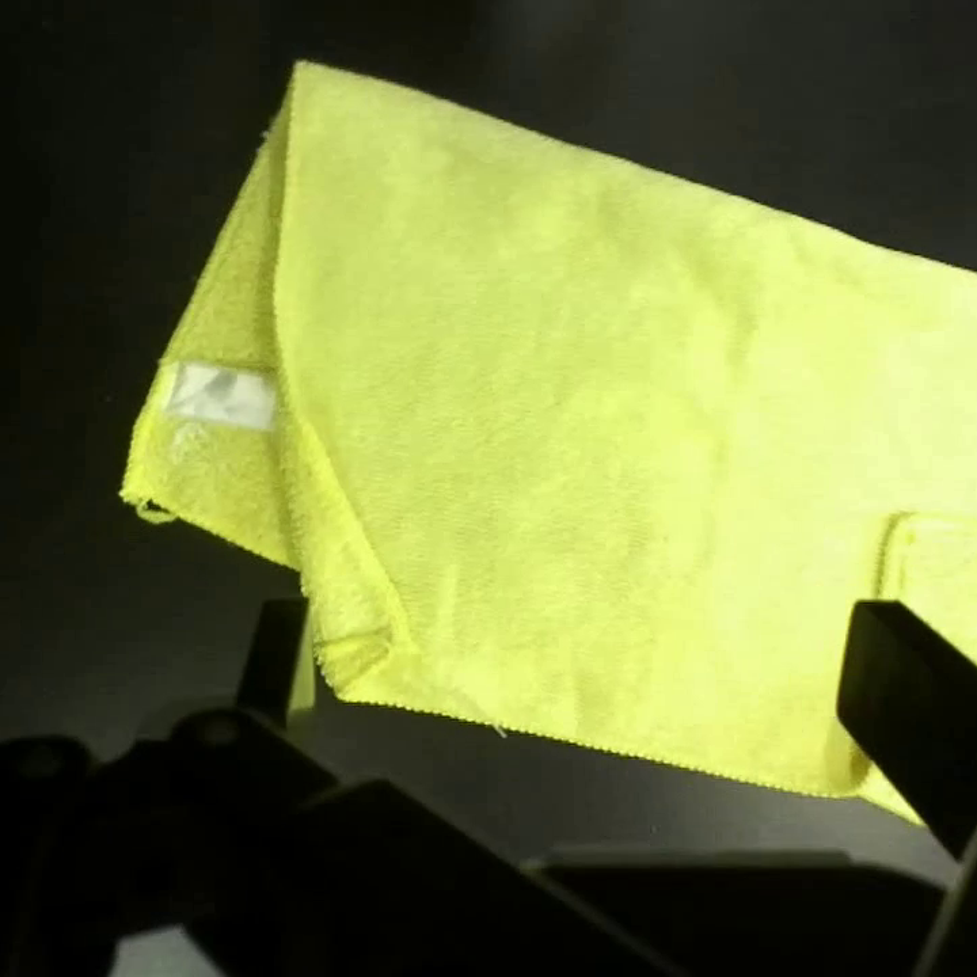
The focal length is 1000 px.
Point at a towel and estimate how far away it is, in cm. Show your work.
Pixel: (634, 381)
Endpoints: (581, 745), (753, 203)
Apparent size = sqrt((753 - 581)^2 + (745 - 203)^2) = 569 px
Actual size ≈ 18.8 cm
Depth = focal length * actual size / apparent size = 1000 * 18.8 / 569 = 33.0 cm
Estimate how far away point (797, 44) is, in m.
0.330
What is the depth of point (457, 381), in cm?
32.8
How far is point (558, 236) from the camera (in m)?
0.332
